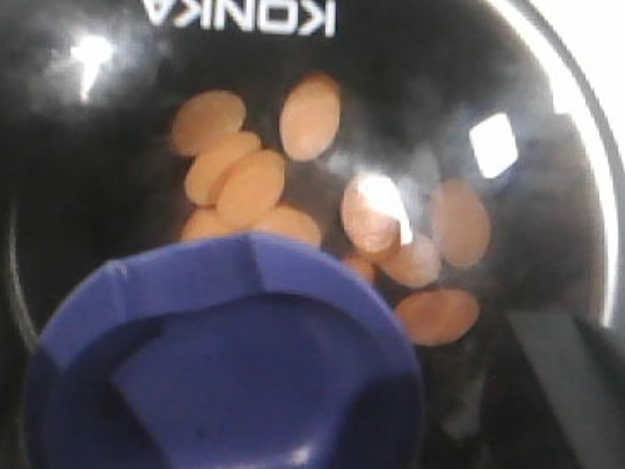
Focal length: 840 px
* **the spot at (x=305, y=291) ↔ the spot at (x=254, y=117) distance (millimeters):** 130
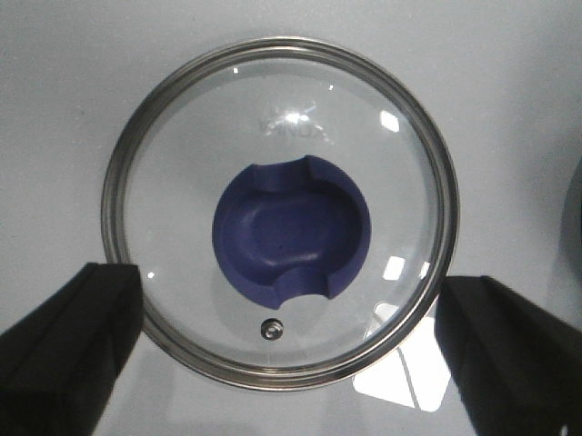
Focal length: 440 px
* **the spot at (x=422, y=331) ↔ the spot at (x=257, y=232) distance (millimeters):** 118
